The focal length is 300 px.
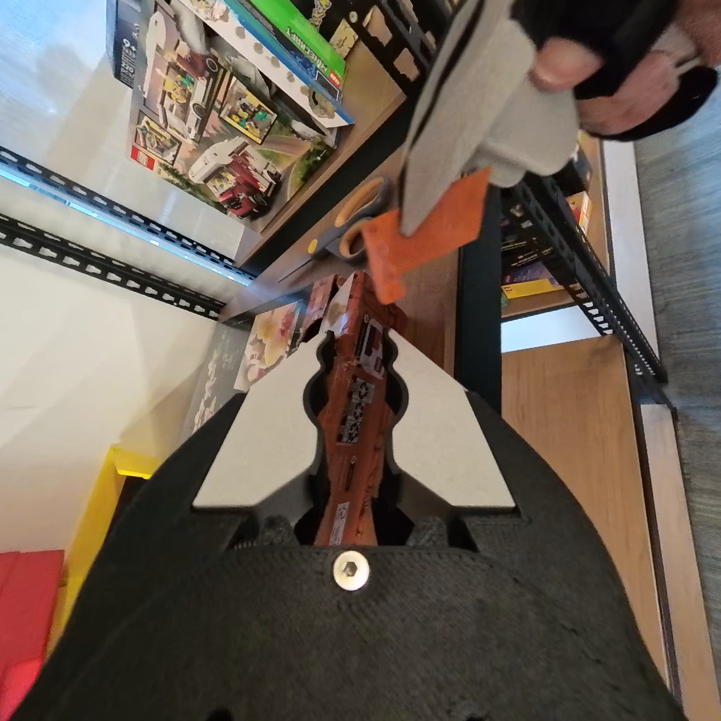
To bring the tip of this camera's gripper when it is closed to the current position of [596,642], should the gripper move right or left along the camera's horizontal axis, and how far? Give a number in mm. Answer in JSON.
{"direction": "right", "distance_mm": 36}

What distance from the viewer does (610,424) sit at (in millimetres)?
514

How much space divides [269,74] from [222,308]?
17.38 inches

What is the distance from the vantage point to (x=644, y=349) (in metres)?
0.784

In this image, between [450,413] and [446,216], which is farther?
[446,216]

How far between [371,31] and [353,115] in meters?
0.213

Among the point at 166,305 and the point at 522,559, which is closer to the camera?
the point at 522,559

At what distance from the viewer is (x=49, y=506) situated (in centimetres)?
48.7

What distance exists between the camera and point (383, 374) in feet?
0.564

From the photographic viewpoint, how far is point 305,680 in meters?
0.040

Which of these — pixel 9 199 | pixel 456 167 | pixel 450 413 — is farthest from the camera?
pixel 9 199

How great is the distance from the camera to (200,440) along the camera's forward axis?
0.079 meters

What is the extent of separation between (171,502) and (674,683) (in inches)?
26.84

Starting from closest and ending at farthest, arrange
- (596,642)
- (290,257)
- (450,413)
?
(596,642) → (450,413) → (290,257)

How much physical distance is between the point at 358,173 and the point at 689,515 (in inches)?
48.63

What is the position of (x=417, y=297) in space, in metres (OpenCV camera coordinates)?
(0.038, -0.042, 0.200)

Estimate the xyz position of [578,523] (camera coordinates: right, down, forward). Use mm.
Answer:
(44, 33, 60)

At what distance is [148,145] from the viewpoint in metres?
0.444

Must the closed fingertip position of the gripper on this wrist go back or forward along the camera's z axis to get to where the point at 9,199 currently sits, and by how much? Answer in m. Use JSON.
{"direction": "forward", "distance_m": 0.348}

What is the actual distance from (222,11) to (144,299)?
0.479 m

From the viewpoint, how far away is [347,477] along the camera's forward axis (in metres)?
0.151

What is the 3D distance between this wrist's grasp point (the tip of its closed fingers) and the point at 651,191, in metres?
1.612

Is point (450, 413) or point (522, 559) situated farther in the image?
point (450, 413)

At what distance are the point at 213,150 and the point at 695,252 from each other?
1.434 m

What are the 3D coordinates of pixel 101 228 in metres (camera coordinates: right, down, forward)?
(-0.492, -0.250, 0.574)

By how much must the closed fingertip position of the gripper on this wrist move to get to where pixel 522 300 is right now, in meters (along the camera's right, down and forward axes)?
(0.376, -0.124, 0.546)

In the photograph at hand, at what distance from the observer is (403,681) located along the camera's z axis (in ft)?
0.130
